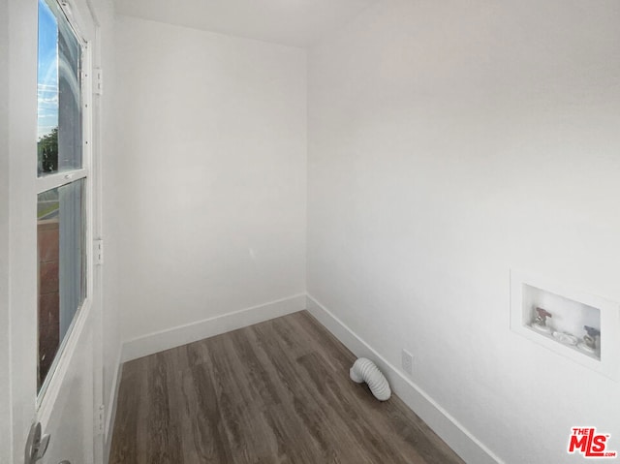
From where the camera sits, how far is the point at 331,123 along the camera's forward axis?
259 centimetres

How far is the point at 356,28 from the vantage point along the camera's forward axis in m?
2.21

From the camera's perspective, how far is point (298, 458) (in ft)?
5.21

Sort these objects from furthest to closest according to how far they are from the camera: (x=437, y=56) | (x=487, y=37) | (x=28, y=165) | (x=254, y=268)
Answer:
(x=254, y=268) → (x=437, y=56) → (x=487, y=37) → (x=28, y=165)

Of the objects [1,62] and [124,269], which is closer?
[1,62]

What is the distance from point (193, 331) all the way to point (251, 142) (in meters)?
1.76

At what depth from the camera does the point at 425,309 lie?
5.85 ft

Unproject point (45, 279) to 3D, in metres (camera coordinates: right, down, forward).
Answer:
(-0.69, 0.12, 0.77)

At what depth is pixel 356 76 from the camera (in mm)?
2248

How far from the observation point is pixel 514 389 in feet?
4.39

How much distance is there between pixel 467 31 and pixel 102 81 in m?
1.81

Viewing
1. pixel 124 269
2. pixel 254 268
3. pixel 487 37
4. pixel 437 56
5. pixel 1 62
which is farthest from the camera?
pixel 254 268

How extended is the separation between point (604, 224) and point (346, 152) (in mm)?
1688

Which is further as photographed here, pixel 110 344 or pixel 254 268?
pixel 254 268

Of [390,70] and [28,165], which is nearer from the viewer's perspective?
[28,165]

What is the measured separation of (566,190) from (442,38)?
3.27ft

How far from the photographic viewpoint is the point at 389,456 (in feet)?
5.22

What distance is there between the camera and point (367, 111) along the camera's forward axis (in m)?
2.15

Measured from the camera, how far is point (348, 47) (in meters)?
2.32

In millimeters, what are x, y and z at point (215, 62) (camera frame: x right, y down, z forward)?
(-782, -1403, 2467)

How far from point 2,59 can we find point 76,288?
96 centimetres

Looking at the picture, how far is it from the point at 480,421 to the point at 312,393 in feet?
3.29

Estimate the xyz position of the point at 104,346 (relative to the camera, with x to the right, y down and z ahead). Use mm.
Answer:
(-1076, 598, 1559)
